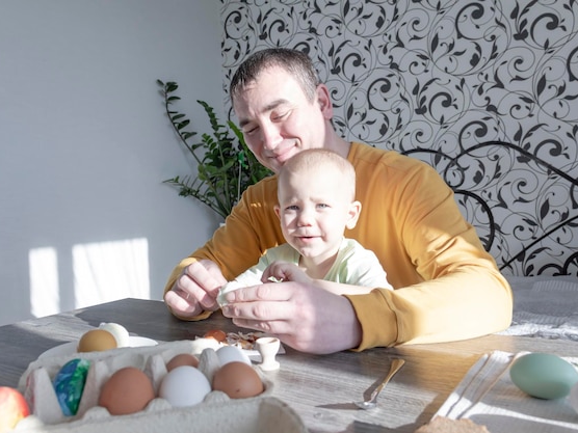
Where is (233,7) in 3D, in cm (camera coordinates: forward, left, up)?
(387, 41, 153)

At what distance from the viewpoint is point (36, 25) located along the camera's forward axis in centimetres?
260

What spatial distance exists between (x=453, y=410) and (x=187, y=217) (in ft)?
10.1

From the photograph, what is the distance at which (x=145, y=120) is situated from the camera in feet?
10.5

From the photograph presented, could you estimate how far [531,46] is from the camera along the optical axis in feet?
9.19

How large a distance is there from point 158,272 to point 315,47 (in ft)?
5.86

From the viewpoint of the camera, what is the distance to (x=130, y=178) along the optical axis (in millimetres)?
3109

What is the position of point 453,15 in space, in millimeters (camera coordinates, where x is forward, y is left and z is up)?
(2995, -926, 1134)

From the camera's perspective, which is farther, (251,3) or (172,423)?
(251,3)

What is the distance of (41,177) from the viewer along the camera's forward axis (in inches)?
103

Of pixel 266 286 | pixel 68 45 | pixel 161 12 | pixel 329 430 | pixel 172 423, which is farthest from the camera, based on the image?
pixel 161 12

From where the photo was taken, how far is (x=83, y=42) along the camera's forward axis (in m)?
2.83

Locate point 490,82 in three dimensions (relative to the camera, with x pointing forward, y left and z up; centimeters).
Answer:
(291, -110, 73)

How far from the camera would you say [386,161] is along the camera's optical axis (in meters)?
1.37

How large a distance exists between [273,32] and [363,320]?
3.23 meters

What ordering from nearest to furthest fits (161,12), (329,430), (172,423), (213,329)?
(172,423), (329,430), (213,329), (161,12)

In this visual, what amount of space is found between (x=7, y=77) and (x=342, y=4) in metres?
2.02

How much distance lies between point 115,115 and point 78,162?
1.27ft

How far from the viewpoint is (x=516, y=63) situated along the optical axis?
2840 mm

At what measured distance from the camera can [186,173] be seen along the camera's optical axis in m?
3.53

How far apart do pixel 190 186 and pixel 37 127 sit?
1.14m

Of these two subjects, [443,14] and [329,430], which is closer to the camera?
[329,430]

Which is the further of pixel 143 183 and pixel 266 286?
pixel 143 183
